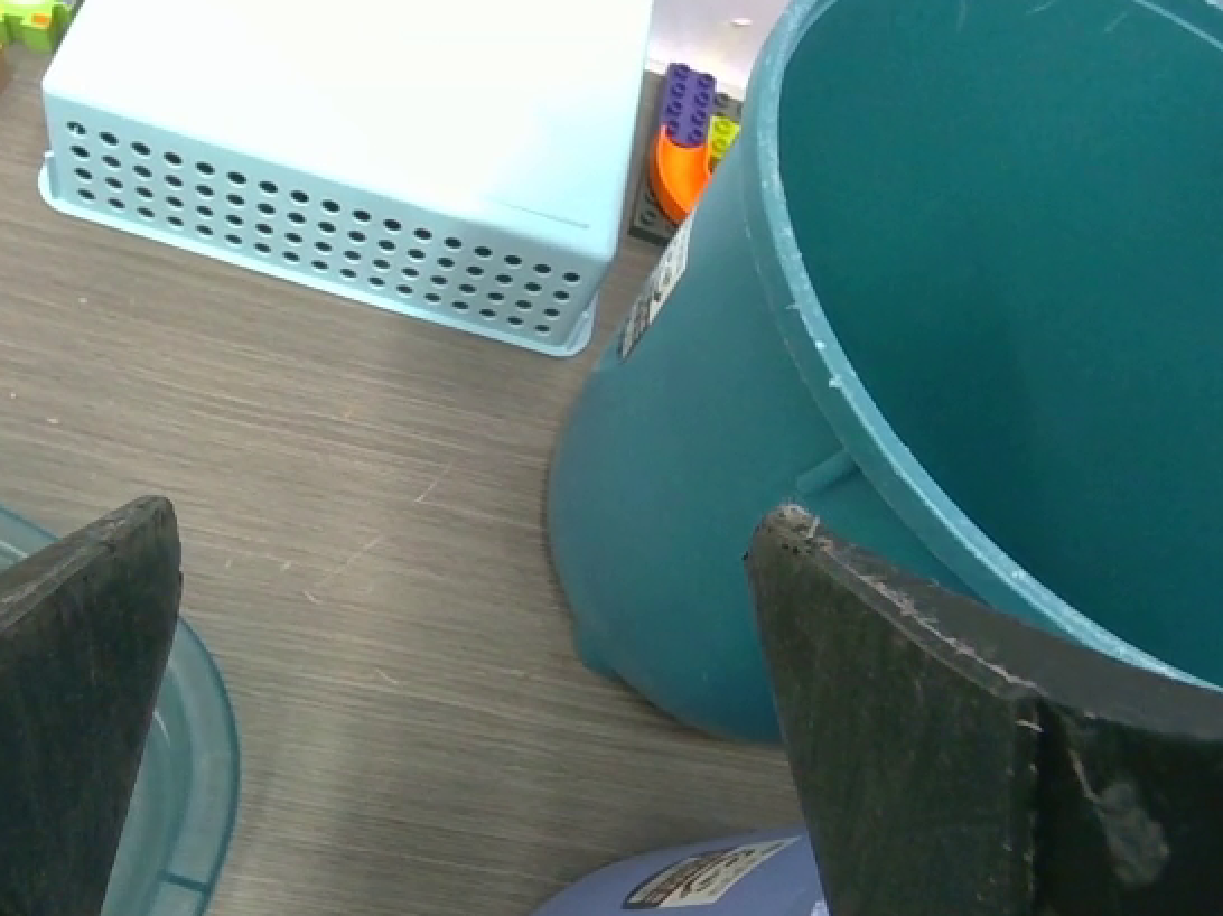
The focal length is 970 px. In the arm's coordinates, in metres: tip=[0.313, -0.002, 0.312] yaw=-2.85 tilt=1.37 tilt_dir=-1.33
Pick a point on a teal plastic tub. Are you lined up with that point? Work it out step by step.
Teal plastic tub: at (1035, 321)
Where the gripper would land, going straight down: (297, 777)
Gap right in the image ≈ 0.270 m
Gap up in the image ≈ 0.163 m
Image right, in the arm's axes = (cos(yaw), sin(yaw)) = (cos(-2.85), sin(-2.85)) = (-0.958, -0.287)
Image up, in the arm's axes = (-sin(yaw), cos(yaw)) = (0.287, -0.958)
Move = gap right × image right + gap up × image up = 0.270 × (-0.958, -0.287) + 0.163 × (0.287, -0.958) = (-0.212, -0.234) m
New position = tip + move = (0.313, -0.002) + (-0.212, -0.234) = (0.101, -0.236) m
Length of the move = √((-0.212)² + (-0.234)²) = 0.316 m
Lined up (within 0.02 m)? 0.316 ≥ 0.02, so no
